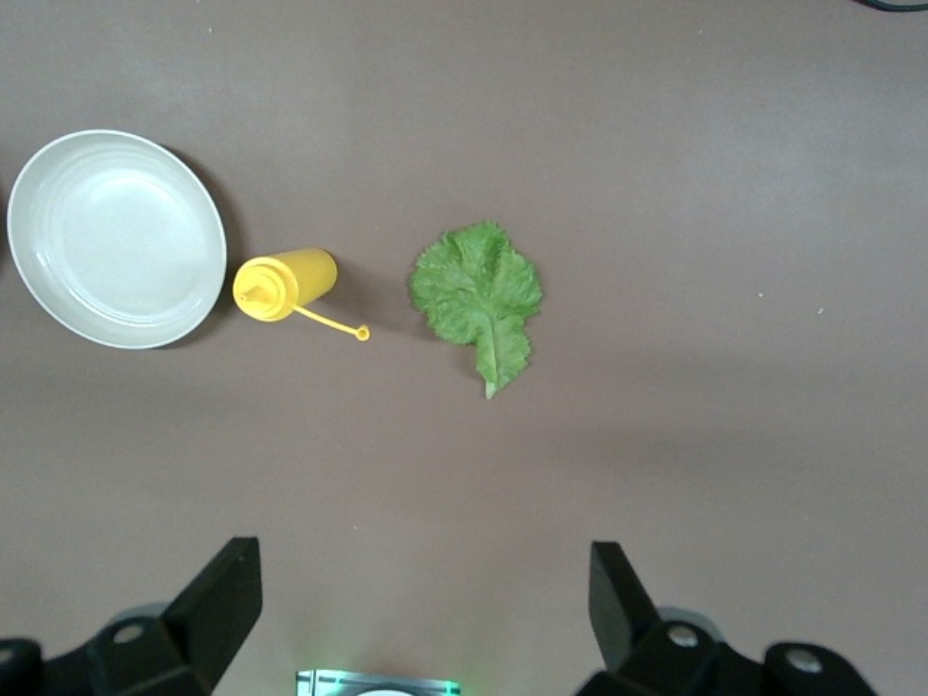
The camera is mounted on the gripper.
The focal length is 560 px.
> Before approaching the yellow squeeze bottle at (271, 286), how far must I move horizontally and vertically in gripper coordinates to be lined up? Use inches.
The sideways and vertical offset from the gripper's axis to the yellow squeeze bottle at (271, 286) is 5.0 inches left and 3.0 inches up.
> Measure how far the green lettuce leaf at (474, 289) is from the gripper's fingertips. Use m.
The fingertips are 0.386 metres from the green lettuce leaf at (474, 289).
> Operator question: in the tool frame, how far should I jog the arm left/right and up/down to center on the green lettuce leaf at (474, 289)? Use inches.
The sideways and vertical offset from the gripper's axis to the green lettuce leaf at (474, 289) is 0.8 inches right and 2.9 inches up.
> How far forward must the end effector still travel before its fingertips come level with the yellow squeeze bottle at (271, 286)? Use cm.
Estimated 24.8 centimetres.
